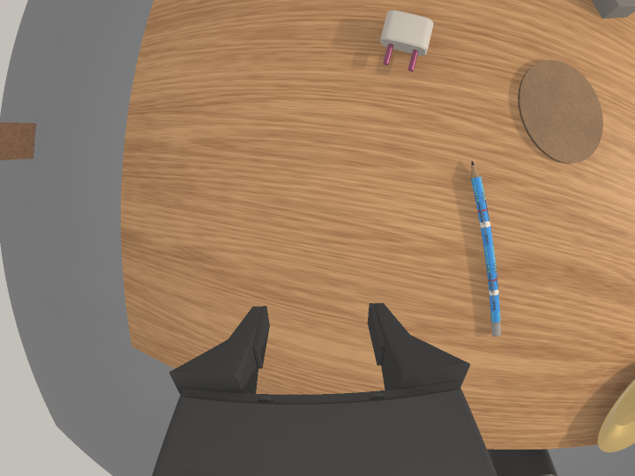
Input: Quick one: depth of the charger located at (406,35)?
A. 368 mm
B. 176 mm
C. 84 mm
Output: B.
Input: Please tell me the depth of the pen located at (488,250) as seen from the camera.
A. 92 mm
B. 200 mm
Output: B.
Input: Find the distance between the coaster located at (560,111) and the camera.
A. 166 mm
B. 116 mm
Output: A.
